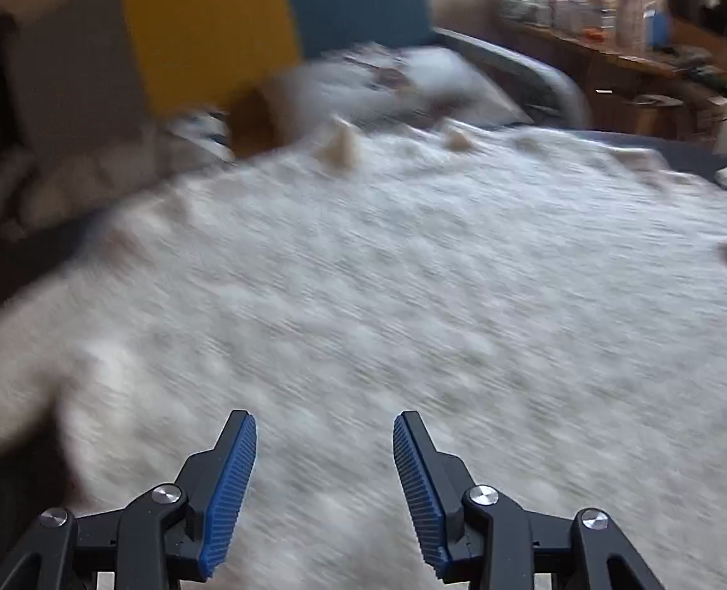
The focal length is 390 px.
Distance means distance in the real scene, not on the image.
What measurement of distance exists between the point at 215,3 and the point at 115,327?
0.867 metres

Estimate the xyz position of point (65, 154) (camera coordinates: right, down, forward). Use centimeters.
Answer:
(-73.8, -37.1, 72.1)

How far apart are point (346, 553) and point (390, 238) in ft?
0.554

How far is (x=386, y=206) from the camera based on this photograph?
0.251m

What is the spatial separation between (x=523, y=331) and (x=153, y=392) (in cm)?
17.7

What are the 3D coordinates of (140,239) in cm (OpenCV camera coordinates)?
(-15.0, -3.9, 23.1)

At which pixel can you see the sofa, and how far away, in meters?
(268, 6), 0.704 meters

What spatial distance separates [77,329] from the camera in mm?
183

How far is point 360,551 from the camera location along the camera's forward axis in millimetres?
111

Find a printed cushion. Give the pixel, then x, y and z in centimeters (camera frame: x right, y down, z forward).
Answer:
(395, 76), at (7.6, -45.2, 71.3)

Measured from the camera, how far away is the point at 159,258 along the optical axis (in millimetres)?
224

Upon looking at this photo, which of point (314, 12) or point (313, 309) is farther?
point (314, 12)

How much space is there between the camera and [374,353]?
0.562ft

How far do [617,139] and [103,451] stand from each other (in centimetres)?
53.7

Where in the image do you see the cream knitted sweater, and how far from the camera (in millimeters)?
[427, 317], 185 millimeters

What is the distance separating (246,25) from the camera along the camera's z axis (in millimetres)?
715

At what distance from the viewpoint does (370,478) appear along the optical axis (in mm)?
131

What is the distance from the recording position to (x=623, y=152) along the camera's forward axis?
300 millimetres

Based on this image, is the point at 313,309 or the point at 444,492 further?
the point at 313,309

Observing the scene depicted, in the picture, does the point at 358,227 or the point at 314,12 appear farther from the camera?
the point at 314,12
